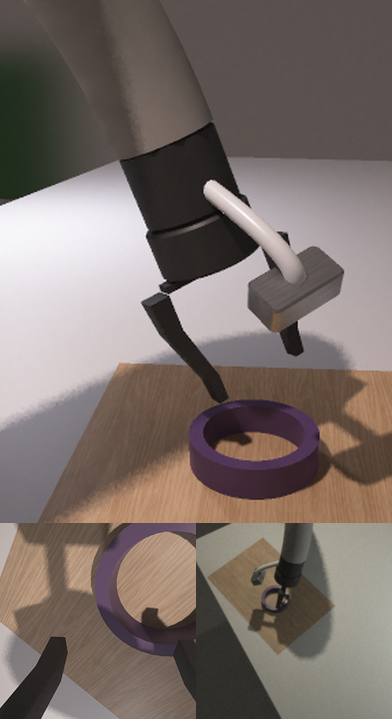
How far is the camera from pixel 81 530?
133mm

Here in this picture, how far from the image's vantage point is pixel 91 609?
6.39 inches

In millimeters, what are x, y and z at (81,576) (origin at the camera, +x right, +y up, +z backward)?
(-15, 39, -151)

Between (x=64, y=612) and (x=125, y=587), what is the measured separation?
67 millimetres

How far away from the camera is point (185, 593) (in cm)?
12.8

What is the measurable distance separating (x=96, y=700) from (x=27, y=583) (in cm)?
16.0

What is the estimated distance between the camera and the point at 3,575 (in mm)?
179

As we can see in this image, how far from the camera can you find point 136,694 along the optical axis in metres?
0.192

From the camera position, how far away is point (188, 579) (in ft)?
0.405

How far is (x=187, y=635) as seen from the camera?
0.415 feet

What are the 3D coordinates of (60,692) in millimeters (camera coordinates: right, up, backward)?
(-51, -96, -237)

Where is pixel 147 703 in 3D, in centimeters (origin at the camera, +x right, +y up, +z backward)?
(5.5, -9.1, -19.3)

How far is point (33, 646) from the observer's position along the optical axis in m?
0.213

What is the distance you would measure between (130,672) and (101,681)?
0.130ft

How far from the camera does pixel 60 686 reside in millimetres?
231
